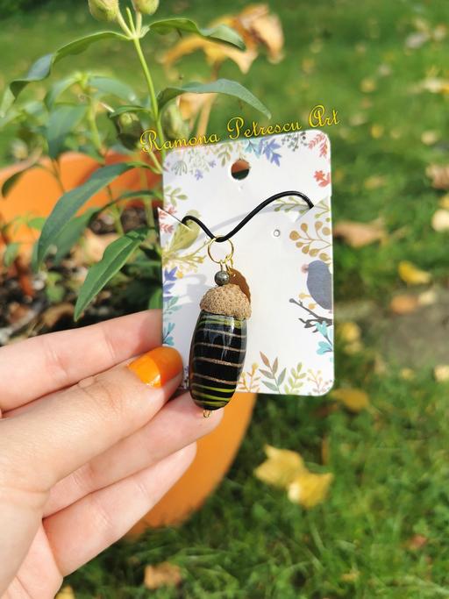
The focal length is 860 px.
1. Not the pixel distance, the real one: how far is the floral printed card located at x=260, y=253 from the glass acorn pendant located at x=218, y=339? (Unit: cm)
4
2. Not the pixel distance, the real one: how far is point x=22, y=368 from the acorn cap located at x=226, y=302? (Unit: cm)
9
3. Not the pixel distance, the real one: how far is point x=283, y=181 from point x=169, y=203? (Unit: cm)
4
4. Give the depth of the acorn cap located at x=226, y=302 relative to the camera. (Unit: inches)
11
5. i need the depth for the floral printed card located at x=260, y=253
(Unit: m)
0.29
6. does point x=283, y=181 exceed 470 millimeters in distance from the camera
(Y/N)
N
